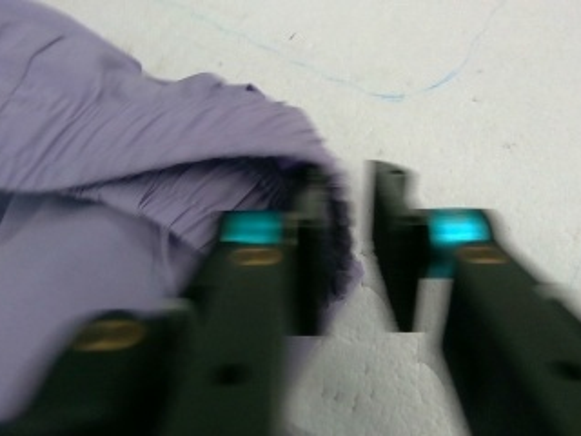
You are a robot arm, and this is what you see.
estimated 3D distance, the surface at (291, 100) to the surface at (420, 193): 6.8 centimeters
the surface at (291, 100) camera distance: 17.0 centimeters
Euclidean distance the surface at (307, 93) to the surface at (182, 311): 12.9 centimeters
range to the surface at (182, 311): 6.5 centimeters
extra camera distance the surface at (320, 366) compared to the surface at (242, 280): 5.6 centimeters
